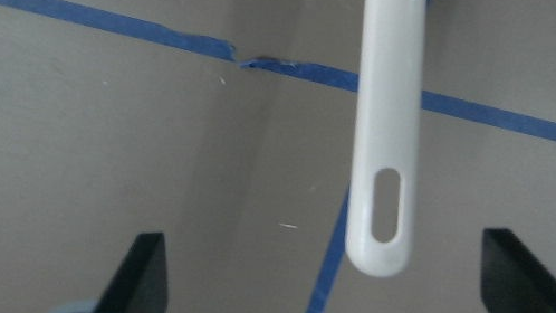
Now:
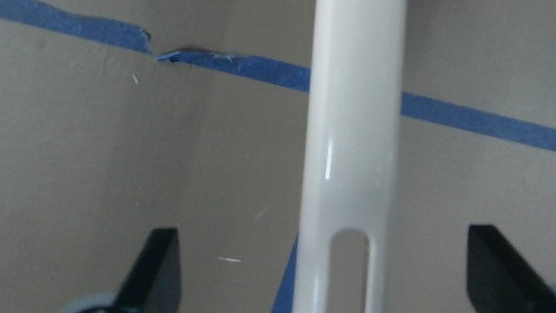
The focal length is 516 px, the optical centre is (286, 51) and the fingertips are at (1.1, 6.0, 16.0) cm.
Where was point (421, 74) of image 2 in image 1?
[438, 77]
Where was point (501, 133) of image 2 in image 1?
[503, 124]
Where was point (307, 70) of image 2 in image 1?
[352, 74]
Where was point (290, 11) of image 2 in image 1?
[339, 30]
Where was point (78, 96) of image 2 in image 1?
[180, 94]
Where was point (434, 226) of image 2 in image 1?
[451, 199]
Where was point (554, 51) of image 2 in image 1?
[542, 59]
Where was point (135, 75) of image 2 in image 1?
[222, 78]
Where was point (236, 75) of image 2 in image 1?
[297, 77]
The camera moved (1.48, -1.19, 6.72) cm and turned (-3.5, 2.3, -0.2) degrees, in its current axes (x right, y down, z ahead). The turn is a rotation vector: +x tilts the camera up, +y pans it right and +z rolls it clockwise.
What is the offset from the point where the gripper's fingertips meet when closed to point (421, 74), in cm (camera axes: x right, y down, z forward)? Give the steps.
Same point in image 1: (438, 77)
Lens distortion: small
Without the rotation = (438, 77) rotated by (3.5, -2.3, 0.2) degrees = (416, 46)
Disparity in y = 46 - 74 = -28 px
Pixels from centre = 46 - 51 = -5 px
Depth = (focal length * move down - pixels from centre * move ahead) / disparity = (516 * (-1.19) - (-5) * 6.72) / (-28) = (-614.04 - (-33.6)) / (-28) = -580.44 / (-28) = 20.7 cm
Right of the camera = (x - centre x) * depth / focal length = (421 - 286) * 20.7 / 516 = 5.4 cm
Down from the camera = (y - centre y) * depth / focal length = (74 - 51) * 20.7 / 516 = 0.9 cm
Offset = (right, down, depth) - fingertips = (5.4, 0.9, 20.7) - (1.1, 6.0, 16.0) = (4.3, -5.1, 4.7) cm
Between the fingers? no
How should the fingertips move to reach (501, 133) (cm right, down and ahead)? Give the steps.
Same point in image 1: (503, 124)
Lens distortion: small
Without the rotation = (503, 124) rotated by (3.5, -2.3, 0.2) degrees = (477, 92)
Disparity in y = 92 - 133 = -41 px
Pixels from centre = 92 - 51 = 41 px
Depth = (focal length * move down - pixels from centre * move ahead) / disparity = (516 * (-1.19) - 41 * 6.72) / (-41) = (-614.04 - 275.52) / (-41) = -889.56 / (-41) = 21.7 cm
Right of the camera = (x - centre x) * depth / focal length = (501 - 286) * 21.7 / 516 = 9.0 cm
Down from the camera = (y - centre y) * depth / focal length = (133 - 51) * 21.7 / 516 = 3.4 cm
Offset = (right, down, depth) - fingertips = (9.0, 3.4, 21.7) - (1.1, 6.0, 16.0) = (7.9, -2.6, 5.7) cm
Between the fingers? no
